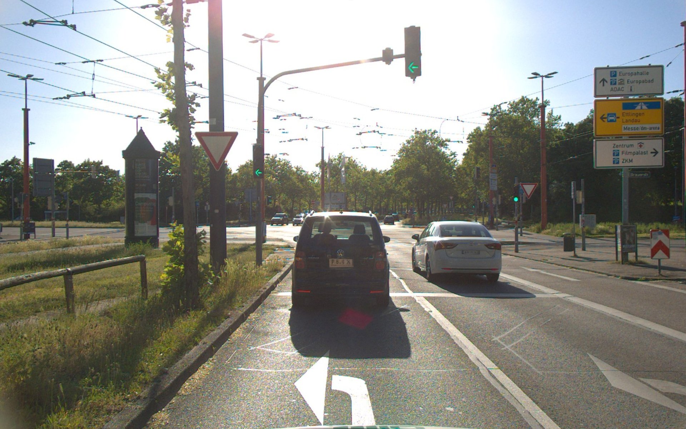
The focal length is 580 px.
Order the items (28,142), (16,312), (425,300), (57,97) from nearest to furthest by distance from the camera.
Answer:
(16,312)
(425,300)
(57,97)
(28,142)

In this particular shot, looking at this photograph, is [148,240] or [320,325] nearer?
[320,325]

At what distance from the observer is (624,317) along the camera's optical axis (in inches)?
361

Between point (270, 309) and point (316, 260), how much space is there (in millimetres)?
1185

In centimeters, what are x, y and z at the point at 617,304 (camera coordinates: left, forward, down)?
(-481, 1033, 160)

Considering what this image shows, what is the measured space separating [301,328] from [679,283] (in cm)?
1024

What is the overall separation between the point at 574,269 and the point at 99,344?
15.5m

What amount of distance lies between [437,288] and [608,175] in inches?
2345

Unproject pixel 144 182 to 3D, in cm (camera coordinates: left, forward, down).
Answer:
(941, 2654, -124)

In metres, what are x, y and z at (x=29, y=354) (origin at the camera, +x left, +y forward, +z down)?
(2.73, 4.93, 1.16)

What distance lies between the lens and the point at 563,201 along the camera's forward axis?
71.9 meters

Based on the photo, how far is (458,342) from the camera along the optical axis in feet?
23.9

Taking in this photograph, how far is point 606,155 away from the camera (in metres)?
19.4

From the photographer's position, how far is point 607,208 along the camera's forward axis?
67.0 metres

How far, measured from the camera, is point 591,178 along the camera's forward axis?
64517mm

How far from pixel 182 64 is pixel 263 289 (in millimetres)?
4341

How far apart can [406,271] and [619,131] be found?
891 centimetres

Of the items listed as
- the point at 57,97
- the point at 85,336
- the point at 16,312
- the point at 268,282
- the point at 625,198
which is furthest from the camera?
the point at 625,198

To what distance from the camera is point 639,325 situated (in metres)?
8.50

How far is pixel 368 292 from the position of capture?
9332 mm

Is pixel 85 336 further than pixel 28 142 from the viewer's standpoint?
No

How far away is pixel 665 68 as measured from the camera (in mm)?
19238

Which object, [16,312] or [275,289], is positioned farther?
[275,289]
